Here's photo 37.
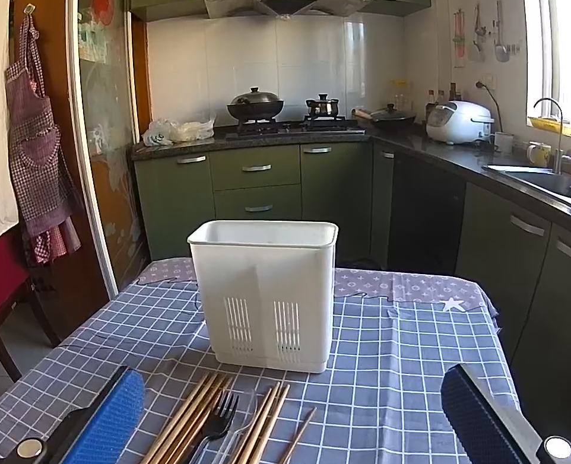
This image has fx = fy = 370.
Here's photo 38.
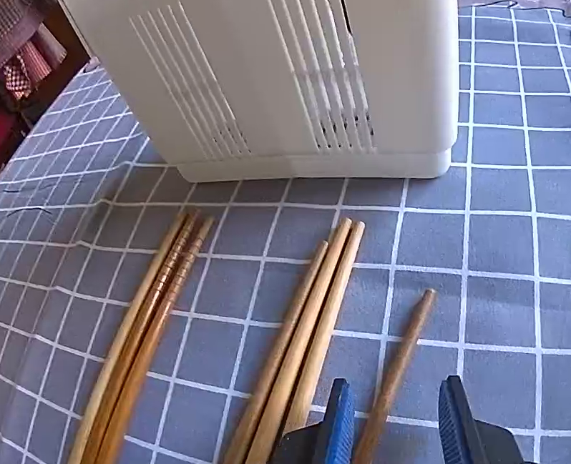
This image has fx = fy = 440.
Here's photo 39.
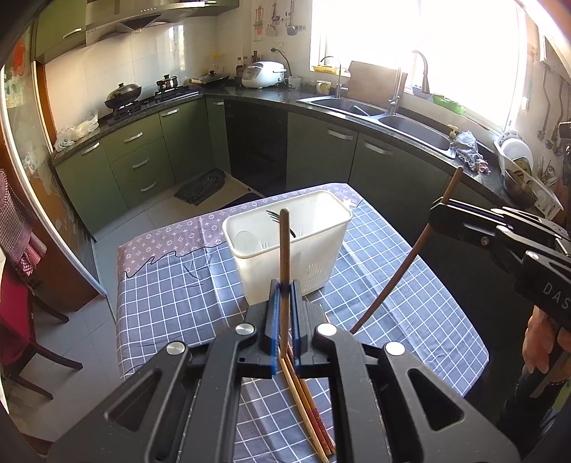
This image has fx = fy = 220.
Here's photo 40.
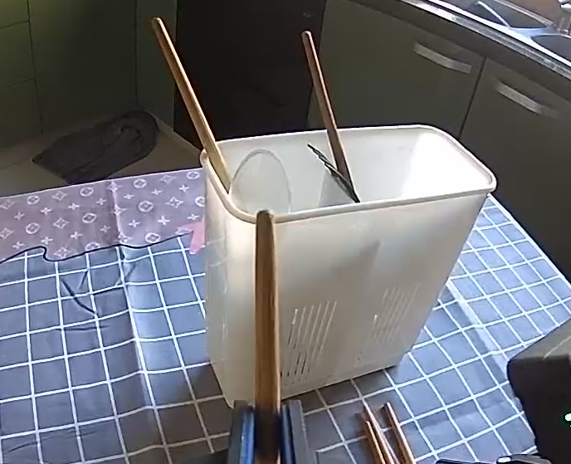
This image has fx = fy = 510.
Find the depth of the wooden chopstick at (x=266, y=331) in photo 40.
The wooden chopstick at (x=266, y=331) in photo 40 lies at roughly 4.5 inches from the camera.
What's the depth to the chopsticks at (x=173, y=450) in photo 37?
The chopsticks at (x=173, y=450) in photo 37 is at a depth of 11.1 inches.
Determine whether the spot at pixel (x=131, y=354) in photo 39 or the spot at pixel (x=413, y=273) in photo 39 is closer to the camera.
Looking at the spot at pixel (x=131, y=354) in photo 39 and the spot at pixel (x=413, y=273) in photo 39, the camera sits closer to the spot at pixel (x=131, y=354) in photo 39.
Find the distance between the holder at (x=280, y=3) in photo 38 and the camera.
The holder at (x=280, y=3) in photo 38 is at a depth of 4.8 inches.
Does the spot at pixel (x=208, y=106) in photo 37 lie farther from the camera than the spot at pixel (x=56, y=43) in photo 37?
yes
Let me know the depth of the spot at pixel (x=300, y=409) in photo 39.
The spot at pixel (x=300, y=409) in photo 39 has a depth from the camera of 8.5 inches.
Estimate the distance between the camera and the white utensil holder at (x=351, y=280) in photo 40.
Along the camera's viewing axis, the white utensil holder at (x=351, y=280) in photo 40 is 9.8 inches out.
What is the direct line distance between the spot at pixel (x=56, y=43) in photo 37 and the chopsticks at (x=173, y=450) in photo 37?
A straight line from the spot at pixel (x=56, y=43) in photo 37 to the chopsticks at (x=173, y=450) in photo 37 would be 55.7 inches long.
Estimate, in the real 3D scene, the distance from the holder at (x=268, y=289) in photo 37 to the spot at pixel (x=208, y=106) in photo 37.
From the holder at (x=268, y=289) in photo 37 to the spot at pixel (x=208, y=106) in photo 37 it is 82.7 inches.
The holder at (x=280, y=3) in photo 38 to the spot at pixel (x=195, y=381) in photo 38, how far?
The direct distance between the holder at (x=280, y=3) in photo 38 and the spot at pixel (x=195, y=381) in photo 38 works out to 5.1 inches.
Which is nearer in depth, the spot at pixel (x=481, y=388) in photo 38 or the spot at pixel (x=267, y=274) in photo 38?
Of the spot at pixel (x=481, y=388) in photo 38 and the spot at pixel (x=267, y=274) in photo 38, the one in front from the camera's view is the spot at pixel (x=481, y=388) in photo 38.
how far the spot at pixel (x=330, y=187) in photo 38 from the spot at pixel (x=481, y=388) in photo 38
Taking depth into account, the spot at pixel (x=330, y=187) in photo 38 and the spot at pixel (x=481, y=388) in photo 38 are 4.1 inches apart.
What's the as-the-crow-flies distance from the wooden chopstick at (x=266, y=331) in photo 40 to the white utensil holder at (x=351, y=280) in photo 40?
The wooden chopstick at (x=266, y=331) in photo 40 and the white utensil holder at (x=351, y=280) in photo 40 are 5.5 inches apart.
